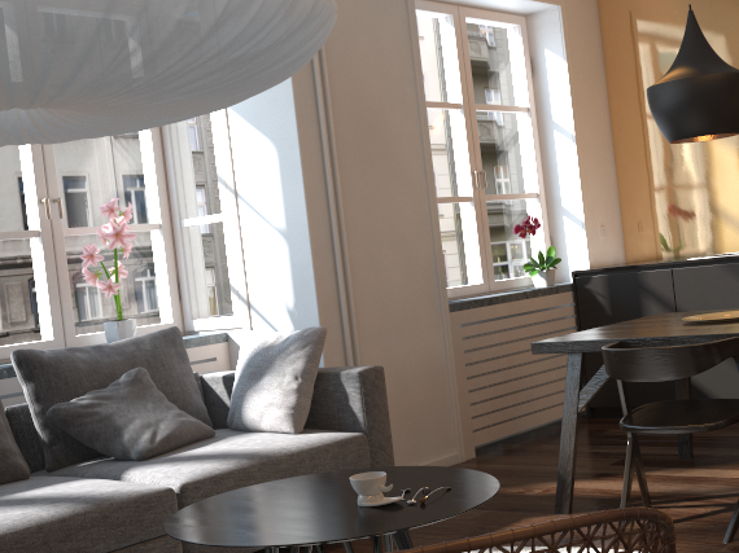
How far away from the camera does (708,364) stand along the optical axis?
12.5ft

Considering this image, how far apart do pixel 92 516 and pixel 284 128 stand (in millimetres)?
2241

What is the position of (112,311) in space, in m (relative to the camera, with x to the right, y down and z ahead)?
(-11.81, 1.61, 52.86)

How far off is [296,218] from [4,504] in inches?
80.9

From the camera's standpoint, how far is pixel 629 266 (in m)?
6.51

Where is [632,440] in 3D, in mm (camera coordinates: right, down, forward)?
(985, 618, 4279)

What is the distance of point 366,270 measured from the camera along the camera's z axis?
5441mm

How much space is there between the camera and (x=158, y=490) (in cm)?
376

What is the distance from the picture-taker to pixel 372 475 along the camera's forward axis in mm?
2857

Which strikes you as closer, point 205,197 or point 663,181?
point 663,181

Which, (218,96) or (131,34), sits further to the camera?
(218,96)

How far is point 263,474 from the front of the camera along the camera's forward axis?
407cm

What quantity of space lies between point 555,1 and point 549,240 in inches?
56.7

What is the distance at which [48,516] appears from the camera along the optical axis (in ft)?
11.4

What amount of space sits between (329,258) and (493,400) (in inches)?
55.4

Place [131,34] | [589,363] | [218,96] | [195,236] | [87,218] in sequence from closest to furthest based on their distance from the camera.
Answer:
[131,34] → [218,96] → [589,363] → [195,236] → [87,218]

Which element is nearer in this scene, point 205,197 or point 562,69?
point 562,69

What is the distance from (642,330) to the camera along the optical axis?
14.7 feet

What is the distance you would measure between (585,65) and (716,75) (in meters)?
2.79

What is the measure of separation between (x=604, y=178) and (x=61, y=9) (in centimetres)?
563

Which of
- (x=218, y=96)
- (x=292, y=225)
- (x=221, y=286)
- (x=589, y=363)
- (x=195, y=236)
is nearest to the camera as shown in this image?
(x=218, y=96)

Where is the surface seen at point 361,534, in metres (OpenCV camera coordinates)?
(-0.02, 0.56, 2.50)

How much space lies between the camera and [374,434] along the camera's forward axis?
454 cm
